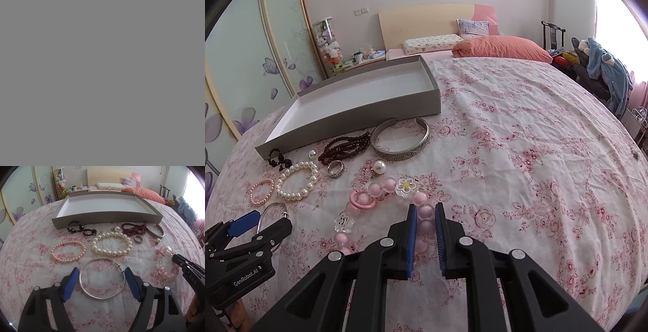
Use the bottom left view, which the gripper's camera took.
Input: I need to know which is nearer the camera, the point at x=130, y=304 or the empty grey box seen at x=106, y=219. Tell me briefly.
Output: The point at x=130, y=304 is nearer.
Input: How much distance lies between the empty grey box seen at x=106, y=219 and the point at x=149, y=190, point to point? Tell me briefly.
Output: Estimated: 143.4 centimeters.
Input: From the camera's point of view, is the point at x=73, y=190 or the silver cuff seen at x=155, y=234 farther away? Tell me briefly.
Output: The point at x=73, y=190, by depth.
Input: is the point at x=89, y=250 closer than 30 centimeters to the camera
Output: yes
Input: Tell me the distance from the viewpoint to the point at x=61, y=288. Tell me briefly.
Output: Depth: 6.3 centimeters.
